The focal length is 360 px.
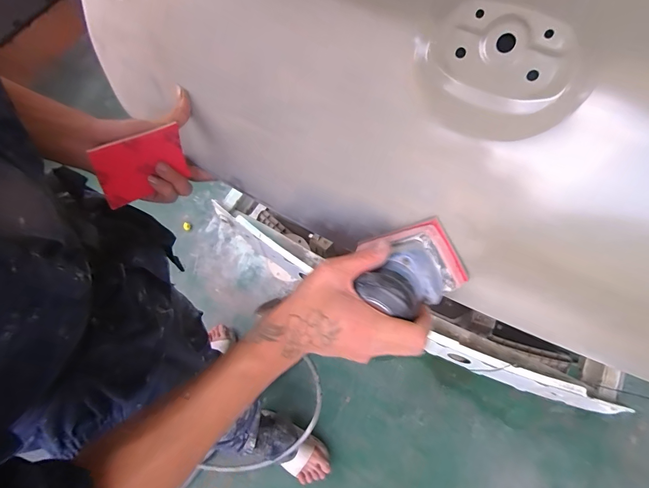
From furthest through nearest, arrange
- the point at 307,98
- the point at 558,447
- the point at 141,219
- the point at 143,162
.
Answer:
the point at 558,447 → the point at 141,219 → the point at 143,162 → the point at 307,98

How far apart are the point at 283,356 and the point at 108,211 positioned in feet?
1.080

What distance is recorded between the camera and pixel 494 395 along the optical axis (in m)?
1.180

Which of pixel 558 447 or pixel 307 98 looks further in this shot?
pixel 558 447

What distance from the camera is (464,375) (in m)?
1.216

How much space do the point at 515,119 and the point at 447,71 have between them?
6.7cm

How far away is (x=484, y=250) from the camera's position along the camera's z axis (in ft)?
1.118

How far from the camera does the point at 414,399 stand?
1189 mm

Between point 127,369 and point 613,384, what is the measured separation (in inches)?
34.60

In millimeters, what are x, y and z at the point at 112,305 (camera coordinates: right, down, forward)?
(-243, 70, 412)

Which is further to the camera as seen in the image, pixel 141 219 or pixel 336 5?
pixel 141 219

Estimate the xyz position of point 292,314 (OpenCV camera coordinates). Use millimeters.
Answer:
(-29, 64, 327)

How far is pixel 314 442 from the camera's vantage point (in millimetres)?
1111

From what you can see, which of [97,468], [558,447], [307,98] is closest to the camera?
[97,468]

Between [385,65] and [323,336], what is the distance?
0.788 feet

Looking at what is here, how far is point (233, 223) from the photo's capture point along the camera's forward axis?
94.9 centimetres

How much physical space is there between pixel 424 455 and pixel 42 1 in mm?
2220

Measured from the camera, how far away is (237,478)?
1124 mm

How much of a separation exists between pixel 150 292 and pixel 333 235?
0.257 m

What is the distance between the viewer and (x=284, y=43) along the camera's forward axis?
1.086 ft

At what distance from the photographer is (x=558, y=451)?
1098 millimetres

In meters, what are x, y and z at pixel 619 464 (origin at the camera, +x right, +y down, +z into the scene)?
(0.882, 0.660, 1.076)

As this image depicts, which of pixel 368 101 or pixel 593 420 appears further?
pixel 593 420
